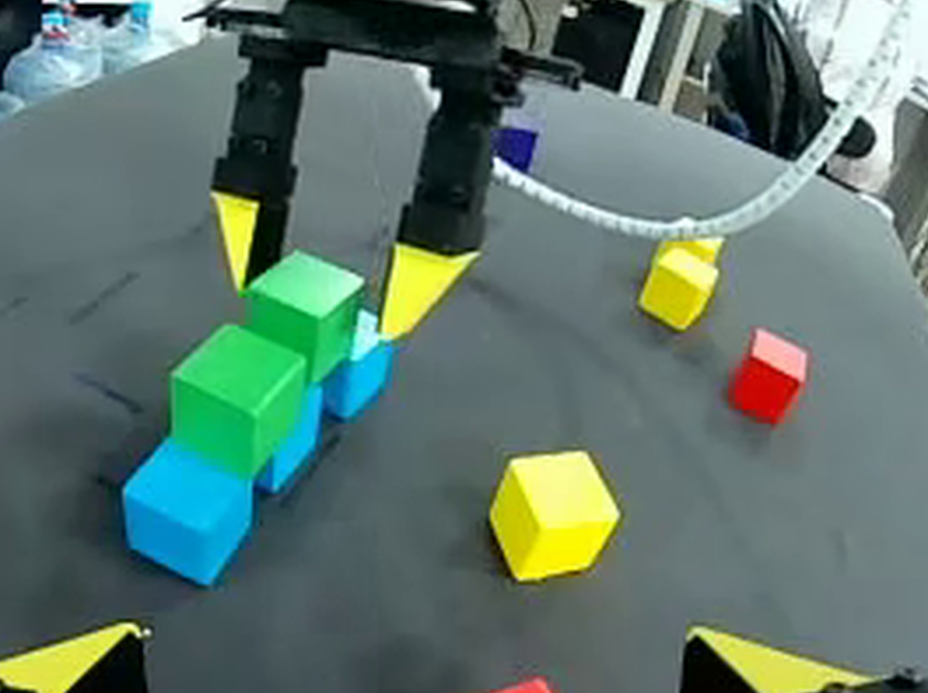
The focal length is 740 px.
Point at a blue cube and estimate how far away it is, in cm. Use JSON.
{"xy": [187, 512], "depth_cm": 20.6}
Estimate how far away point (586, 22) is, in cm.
221.2
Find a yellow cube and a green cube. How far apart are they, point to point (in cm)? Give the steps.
Yellow cube: pixel (555, 512), depth ≈ 23.1 cm
Green cube: pixel (232, 397), depth ≈ 20.6 cm
Gap across the image ≈ 10.4 cm
Depth gap = 23.1 - 20.6 = 2.5 cm
Straight-line distance = √(gap across the image² + depth gap²) = √(10.4² + 2.5²) = 10.7 cm
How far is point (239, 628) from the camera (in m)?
0.211
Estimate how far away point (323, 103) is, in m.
0.549
